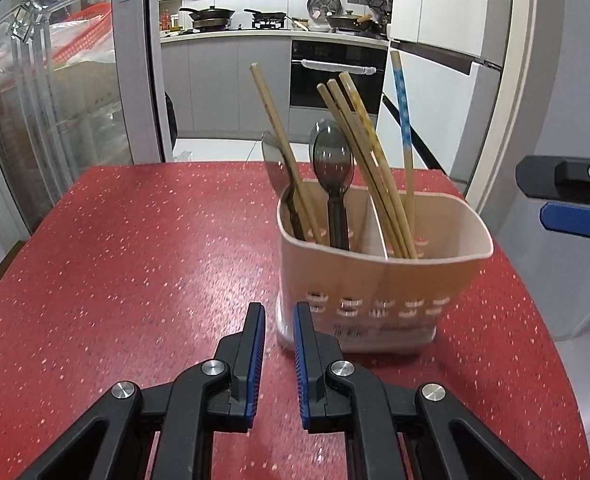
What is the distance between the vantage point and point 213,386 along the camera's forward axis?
2.86 inches

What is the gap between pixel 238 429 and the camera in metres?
0.067

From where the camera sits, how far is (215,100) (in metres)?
1.784

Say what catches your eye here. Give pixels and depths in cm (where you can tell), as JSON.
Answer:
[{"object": "beige two-compartment utensil holder", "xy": [381, 276], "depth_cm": 17.9}, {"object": "white fridge", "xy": [453, 52], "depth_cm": 51.3}, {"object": "red speckled table", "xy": [133, 267], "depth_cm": 31.4}, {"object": "glass-door cabinet", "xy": [54, 100]}]

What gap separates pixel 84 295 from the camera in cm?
27.3

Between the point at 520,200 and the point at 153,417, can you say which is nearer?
the point at 153,417

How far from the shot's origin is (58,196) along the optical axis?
0.615 m

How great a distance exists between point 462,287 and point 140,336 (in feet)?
0.946

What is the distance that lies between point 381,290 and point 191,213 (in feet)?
0.998

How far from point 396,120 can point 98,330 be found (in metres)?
1.116

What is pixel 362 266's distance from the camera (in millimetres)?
173

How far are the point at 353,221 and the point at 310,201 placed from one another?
4.2cm

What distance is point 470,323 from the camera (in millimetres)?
279

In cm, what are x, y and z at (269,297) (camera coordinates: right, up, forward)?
(-2.6, -6.0, 29.9)

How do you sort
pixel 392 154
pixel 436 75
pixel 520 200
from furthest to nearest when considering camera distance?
pixel 392 154, pixel 436 75, pixel 520 200

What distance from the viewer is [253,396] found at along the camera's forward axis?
0.074m

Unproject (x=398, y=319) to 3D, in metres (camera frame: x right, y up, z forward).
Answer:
(0.082, -0.063, 0.216)

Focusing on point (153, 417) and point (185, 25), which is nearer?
point (153, 417)
